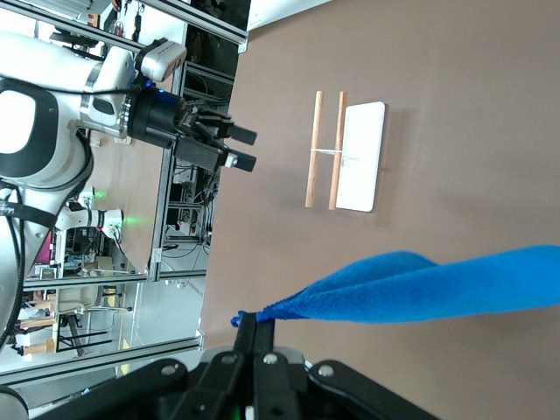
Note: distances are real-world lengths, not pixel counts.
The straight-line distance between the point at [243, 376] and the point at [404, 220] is 63.3 centimetres.
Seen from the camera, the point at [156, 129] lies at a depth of 46.4 centimetres.
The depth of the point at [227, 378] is 10.7 centimetres.
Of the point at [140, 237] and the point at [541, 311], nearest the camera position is the point at [541, 311].
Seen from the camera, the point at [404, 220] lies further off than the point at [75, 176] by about 21.7 centimetres.
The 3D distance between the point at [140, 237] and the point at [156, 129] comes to 172.2 centimetres.
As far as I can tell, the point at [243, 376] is 11.7 centimetres from the camera.
